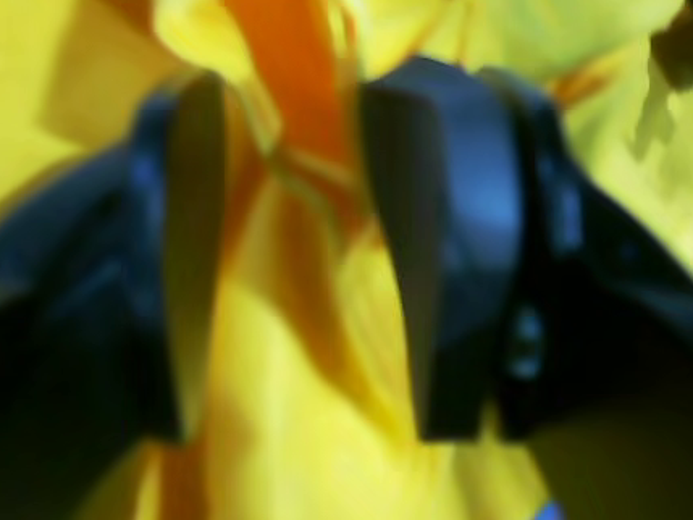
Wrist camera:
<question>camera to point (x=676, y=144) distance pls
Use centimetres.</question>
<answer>It's about 30.8 centimetres away.</answer>
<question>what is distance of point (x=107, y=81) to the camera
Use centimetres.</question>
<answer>Somewhere near 17.7 centimetres.</answer>
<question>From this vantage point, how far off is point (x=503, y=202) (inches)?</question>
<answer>Its depth is about 3.4 inches.</answer>
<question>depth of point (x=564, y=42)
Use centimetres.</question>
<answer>Somewhere near 26.3 centimetres.</answer>
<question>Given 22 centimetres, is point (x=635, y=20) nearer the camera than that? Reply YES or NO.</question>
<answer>NO.</answer>
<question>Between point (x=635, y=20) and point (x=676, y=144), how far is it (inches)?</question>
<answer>~1.9 inches</answer>
